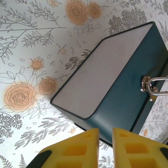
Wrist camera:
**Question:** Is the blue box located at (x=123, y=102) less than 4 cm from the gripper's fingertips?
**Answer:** no

